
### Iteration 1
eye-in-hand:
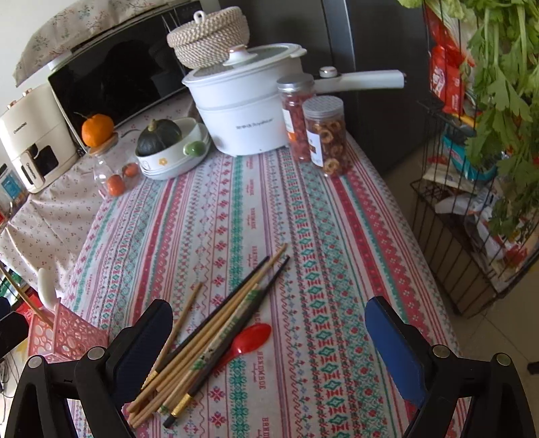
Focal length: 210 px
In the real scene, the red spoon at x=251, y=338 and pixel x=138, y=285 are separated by 20.4 cm, point to point.
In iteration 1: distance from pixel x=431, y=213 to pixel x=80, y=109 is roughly 86.3 cm
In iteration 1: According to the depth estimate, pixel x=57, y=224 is 58.6 cm from the camera.

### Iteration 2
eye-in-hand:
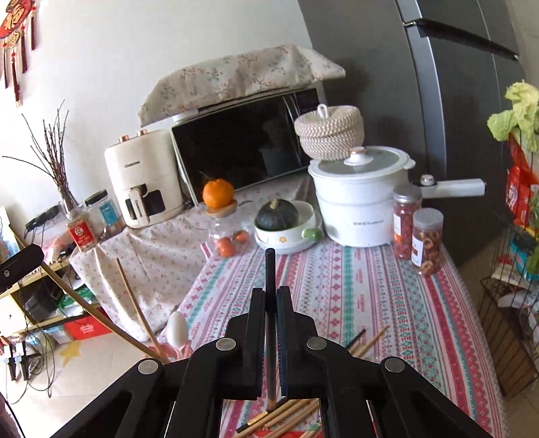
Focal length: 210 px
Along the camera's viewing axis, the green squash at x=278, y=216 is 58.6 cm out.
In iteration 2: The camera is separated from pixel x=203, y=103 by 59.4 cm.
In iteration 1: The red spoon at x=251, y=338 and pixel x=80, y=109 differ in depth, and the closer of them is the red spoon at x=251, y=338.
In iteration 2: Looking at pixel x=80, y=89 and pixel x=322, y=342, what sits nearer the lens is pixel x=322, y=342.
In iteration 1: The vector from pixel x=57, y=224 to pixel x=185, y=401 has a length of 73.6 cm.
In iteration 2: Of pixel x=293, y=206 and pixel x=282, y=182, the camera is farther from pixel x=282, y=182.
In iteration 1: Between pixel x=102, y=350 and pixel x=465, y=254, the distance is 50.6 cm.
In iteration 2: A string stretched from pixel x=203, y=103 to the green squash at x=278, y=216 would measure 36.4 cm.
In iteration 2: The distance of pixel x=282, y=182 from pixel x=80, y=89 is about 95.1 cm.
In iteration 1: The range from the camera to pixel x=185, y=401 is 20.2 cm.
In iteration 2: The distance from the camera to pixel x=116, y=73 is 73.5 cm.
